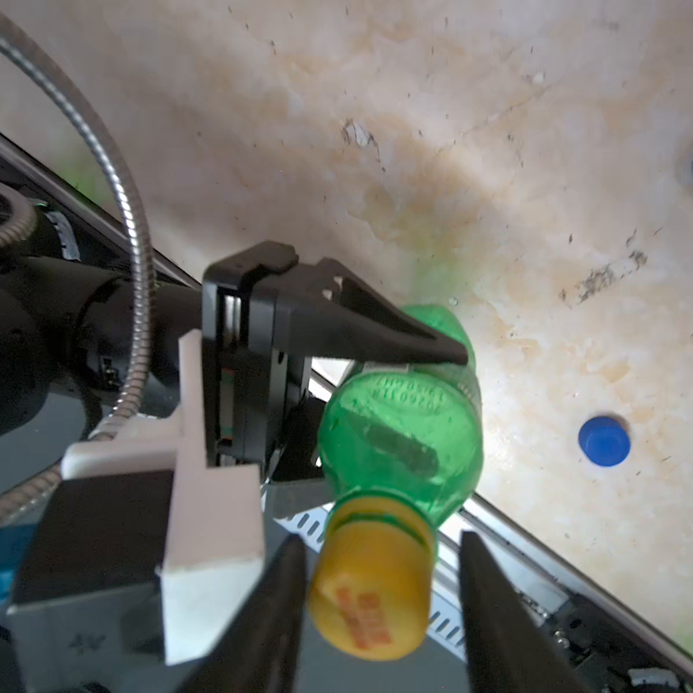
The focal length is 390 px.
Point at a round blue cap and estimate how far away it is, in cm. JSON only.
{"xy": [603, 440], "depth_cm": 28.0}
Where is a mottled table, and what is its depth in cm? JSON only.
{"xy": [666, 301], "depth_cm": 26.3}
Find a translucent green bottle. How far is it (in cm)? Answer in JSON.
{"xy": [401, 431], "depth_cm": 13.0}
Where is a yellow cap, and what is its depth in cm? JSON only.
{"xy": [372, 590], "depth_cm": 8.5}
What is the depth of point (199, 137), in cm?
28.1
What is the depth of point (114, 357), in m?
0.15
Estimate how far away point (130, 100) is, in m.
0.28
